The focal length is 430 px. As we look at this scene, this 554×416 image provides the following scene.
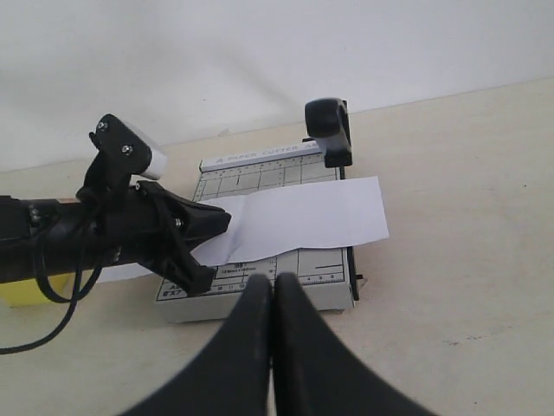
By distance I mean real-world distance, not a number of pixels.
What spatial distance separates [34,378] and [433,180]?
0.451m

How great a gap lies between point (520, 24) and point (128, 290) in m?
0.576

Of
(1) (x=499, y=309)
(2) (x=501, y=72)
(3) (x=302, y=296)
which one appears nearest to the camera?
(3) (x=302, y=296)

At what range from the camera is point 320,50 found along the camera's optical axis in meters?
0.600

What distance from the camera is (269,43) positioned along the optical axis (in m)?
0.600

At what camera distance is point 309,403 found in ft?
0.203

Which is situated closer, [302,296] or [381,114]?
[302,296]

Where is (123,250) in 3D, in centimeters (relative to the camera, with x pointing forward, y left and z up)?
(34.4, 12.0, -5.3)

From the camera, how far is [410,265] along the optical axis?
15.70 inches

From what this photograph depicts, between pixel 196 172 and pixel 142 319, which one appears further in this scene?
pixel 196 172

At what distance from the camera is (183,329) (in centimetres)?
40.3

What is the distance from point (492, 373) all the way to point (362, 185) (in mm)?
203

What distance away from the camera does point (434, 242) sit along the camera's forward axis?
0.413 meters

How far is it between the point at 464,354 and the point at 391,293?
0.248ft

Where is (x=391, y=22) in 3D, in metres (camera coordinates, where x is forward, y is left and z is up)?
(0.567, -0.157, 0.212)

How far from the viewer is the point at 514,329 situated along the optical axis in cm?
32.7

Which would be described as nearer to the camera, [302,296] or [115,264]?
[302,296]

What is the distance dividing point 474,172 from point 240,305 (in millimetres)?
449

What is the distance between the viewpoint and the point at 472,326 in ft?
1.109

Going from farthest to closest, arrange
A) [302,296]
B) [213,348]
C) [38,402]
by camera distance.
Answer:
1. [38,402]
2. [302,296]
3. [213,348]

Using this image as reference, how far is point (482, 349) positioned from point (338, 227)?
0.492 feet

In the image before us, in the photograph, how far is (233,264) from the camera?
15.79 inches

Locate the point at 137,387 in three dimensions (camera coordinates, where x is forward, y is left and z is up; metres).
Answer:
(0.366, 0.115, -0.173)
